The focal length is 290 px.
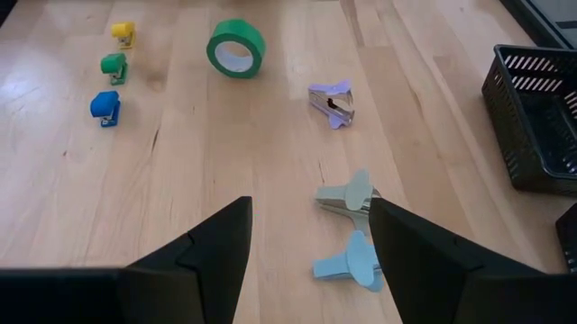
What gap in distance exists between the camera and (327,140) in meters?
0.301

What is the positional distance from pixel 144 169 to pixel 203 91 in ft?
0.363

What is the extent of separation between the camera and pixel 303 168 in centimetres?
28.4

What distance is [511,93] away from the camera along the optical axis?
0.890ft

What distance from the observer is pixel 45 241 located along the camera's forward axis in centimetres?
24.5

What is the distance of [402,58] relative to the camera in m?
0.367

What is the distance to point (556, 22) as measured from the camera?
1.296 ft

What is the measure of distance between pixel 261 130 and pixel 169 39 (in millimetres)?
195

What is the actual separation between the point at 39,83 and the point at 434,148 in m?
0.449

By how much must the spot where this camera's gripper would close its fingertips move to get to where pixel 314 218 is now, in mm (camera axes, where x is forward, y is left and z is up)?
(149, -14, -31)

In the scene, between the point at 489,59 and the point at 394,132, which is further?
the point at 489,59

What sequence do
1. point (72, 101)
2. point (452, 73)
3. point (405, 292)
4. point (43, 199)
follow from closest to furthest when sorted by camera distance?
1. point (405, 292)
2. point (43, 199)
3. point (72, 101)
4. point (452, 73)

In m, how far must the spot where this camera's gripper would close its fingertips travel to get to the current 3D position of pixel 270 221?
0.153

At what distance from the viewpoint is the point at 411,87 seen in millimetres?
340

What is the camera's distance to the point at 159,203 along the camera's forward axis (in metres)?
0.263

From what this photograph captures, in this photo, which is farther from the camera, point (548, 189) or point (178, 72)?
point (178, 72)

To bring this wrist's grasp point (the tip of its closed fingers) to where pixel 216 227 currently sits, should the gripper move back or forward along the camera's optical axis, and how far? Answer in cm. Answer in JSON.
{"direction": "back", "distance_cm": 3.2}

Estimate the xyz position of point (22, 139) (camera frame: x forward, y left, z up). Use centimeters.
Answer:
(29.8, 27.2, 2.2)

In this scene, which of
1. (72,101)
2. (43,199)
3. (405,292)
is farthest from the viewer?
(72,101)

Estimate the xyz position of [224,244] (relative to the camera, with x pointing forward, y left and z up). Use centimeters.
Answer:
(7.2, 1.5, -2.0)

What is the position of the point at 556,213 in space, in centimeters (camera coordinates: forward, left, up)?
(26.2, -24.4, -4.7)

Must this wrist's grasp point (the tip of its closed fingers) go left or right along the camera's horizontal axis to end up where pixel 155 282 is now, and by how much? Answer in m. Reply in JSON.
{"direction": "left", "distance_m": 0.030}

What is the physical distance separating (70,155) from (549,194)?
0.463m

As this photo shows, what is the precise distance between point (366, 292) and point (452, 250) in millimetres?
183

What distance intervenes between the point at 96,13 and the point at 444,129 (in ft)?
1.569

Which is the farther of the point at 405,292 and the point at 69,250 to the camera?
the point at 69,250

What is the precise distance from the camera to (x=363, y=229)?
0.253 meters
